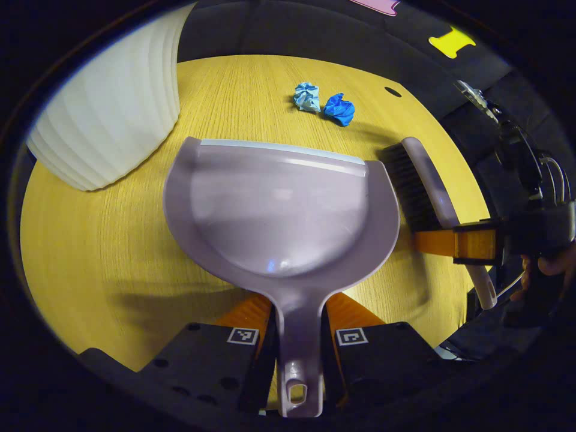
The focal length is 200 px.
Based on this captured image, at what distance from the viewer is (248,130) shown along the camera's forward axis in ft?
0.66

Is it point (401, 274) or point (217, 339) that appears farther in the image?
point (401, 274)

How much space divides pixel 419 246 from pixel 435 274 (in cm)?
6.4

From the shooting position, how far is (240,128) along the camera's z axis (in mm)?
198

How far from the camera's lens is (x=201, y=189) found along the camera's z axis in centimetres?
16.0

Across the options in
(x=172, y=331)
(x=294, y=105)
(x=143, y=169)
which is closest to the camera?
(x=172, y=331)

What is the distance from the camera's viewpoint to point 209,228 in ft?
0.49

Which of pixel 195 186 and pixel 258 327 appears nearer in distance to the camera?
pixel 258 327

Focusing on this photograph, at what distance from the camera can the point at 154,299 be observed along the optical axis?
121 millimetres

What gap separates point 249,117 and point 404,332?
270mm

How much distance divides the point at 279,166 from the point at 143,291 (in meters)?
0.18

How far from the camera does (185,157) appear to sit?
15.1 centimetres

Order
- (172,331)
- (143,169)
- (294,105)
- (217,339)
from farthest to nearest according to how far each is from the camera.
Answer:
(294,105), (143,169), (172,331), (217,339)

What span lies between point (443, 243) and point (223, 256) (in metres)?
0.22

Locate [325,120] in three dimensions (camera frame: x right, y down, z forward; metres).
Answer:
(0.051, -0.153, 0.235)

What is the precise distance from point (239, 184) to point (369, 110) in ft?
0.96

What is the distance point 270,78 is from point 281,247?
1.054 ft

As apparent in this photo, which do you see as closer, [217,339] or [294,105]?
[217,339]

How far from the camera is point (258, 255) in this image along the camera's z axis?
0.498 ft

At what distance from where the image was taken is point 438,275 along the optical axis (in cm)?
19.8

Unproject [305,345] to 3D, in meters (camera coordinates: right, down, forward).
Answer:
(0.010, 0.087, 0.090)

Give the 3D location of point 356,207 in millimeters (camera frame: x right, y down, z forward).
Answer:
(65, -9, 174)

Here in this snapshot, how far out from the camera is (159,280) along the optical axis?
12.9 centimetres
